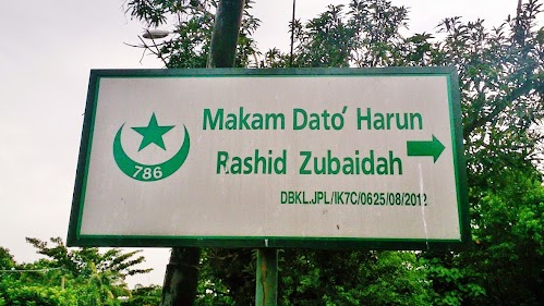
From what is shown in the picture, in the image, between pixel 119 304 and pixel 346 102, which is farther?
pixel 119 304

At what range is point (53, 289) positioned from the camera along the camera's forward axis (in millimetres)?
18822

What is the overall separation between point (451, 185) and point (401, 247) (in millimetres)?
388

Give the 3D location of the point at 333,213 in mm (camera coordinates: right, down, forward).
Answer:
(278, 279, 2071)

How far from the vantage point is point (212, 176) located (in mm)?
2174

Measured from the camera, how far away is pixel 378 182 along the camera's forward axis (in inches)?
83.8

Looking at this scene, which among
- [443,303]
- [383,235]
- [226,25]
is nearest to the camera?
[383,235]

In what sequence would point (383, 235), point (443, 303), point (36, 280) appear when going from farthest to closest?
point (36, 280), point (443, 303), point (383, 235)

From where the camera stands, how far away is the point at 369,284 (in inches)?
541

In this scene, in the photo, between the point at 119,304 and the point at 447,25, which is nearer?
the point at 447,25

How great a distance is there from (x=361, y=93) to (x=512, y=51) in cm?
707

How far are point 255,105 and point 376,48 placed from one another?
6.18 metres

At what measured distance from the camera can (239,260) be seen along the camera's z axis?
9507 millimetres

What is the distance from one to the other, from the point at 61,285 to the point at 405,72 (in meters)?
26.4

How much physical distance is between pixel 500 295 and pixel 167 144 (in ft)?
65.5

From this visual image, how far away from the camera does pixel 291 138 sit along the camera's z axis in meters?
2.21

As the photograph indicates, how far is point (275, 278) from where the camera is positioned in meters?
2.04

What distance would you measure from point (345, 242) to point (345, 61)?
6.40 metres

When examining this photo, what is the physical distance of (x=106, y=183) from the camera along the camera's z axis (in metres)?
2.20

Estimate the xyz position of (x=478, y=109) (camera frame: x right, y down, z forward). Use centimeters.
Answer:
(347, -73, 777)

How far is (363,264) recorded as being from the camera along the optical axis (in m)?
10.4

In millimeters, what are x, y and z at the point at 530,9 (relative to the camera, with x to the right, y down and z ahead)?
(4499, -2505, 8100)
